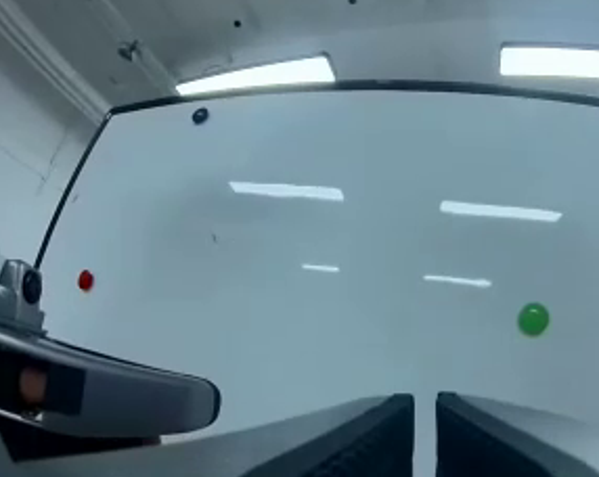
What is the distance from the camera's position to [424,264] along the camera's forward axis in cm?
29.5

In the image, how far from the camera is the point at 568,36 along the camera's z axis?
1460 millimetres

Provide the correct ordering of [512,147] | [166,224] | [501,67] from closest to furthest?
[512,147] < [166,224] < [501,67]

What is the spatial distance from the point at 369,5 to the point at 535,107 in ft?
7.446

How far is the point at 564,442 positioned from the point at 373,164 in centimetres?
34.6

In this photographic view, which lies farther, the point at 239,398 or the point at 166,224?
the point at 166,224

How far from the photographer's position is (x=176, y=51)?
2.911 metres

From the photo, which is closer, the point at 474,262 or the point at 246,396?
the point at 474,262

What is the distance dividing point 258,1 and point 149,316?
2675 mm

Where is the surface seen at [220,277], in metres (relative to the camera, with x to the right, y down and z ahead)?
(-0.090, 0.044, 0.380)

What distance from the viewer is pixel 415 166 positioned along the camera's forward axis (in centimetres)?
34.3

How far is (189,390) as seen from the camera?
0.474ft

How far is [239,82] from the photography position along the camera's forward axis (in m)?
1.917

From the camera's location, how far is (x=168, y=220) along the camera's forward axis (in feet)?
1.470

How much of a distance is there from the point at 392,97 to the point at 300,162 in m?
0.154

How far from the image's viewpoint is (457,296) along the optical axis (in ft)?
0.888

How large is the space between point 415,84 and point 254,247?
0.998 feet

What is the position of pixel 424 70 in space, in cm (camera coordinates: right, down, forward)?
(92.5, -139.3, 224.5)

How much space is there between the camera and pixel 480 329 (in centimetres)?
25.1

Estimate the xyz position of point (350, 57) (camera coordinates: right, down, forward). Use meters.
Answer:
(0.342, -1.503, 2.421)

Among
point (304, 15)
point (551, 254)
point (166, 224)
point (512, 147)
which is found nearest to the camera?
point (551, 254)

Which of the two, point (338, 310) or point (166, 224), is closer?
point (338, 310)

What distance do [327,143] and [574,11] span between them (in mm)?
2450
